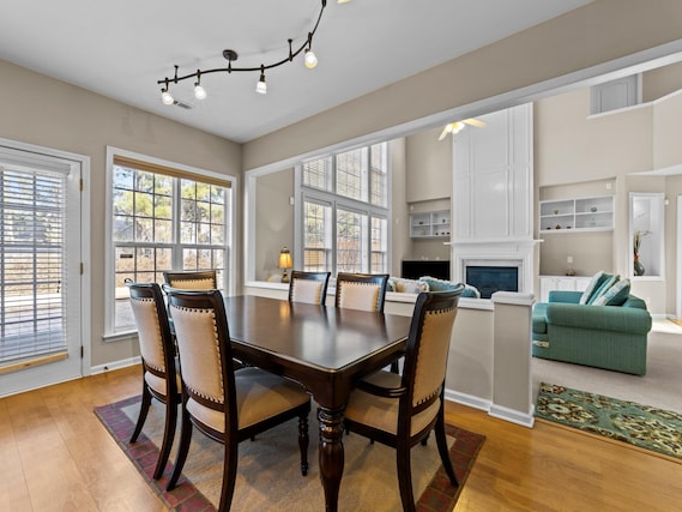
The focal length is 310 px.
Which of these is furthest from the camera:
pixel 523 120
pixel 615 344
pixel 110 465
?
pixel 523 120

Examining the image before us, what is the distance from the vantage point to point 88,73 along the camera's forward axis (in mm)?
2592

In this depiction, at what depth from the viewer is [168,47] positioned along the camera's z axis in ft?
7.56

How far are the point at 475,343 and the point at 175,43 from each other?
324cm

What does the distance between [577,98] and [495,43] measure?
5446 mm

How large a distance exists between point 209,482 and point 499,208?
6.56 metres

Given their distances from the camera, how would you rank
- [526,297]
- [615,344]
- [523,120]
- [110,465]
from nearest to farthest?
1. [110,465]
2. [526,297]
3. [615,344]
4. [523,120]

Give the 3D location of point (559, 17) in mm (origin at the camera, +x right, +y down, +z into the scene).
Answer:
(1388, -1525, 2045)

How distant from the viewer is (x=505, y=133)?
641 cm

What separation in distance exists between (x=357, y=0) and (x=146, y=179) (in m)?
2.77

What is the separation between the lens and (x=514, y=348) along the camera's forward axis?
2246mm

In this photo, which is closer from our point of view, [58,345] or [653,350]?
[58,345]

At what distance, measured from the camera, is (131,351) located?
319 centimetres

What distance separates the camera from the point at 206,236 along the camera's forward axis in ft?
12.9

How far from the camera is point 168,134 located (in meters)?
3.47

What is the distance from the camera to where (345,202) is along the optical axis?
6.00m

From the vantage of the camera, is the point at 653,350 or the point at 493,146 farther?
the point at 493,146

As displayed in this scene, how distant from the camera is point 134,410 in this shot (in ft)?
7.43

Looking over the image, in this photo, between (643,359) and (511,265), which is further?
(511,265)

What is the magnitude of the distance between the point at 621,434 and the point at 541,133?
6087mm

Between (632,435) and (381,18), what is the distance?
10.6 feet

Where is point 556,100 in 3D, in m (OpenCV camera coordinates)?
(4.26, -3.09, 6.35)

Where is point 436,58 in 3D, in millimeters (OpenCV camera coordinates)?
(752, -1567, 2489)
